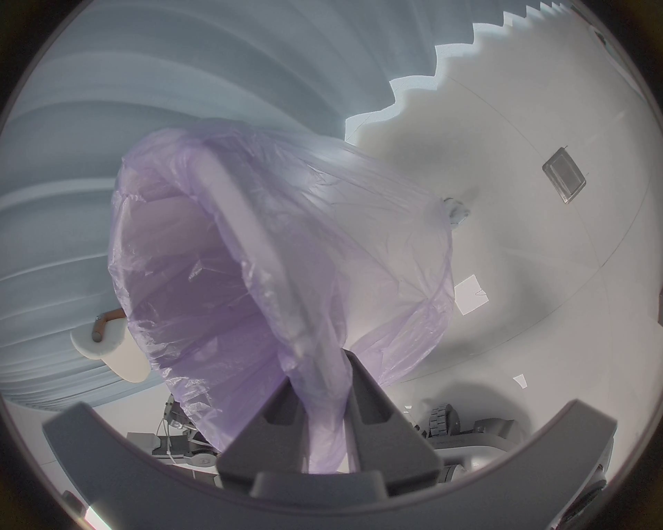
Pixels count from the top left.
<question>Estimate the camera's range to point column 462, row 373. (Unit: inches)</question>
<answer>~16.8 in.</answer>
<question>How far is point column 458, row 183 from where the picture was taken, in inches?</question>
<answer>~14.9 in.</answer>
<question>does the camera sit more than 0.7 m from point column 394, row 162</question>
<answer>No.</answer>
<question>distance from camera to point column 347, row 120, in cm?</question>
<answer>~49.3 cm.</answer>
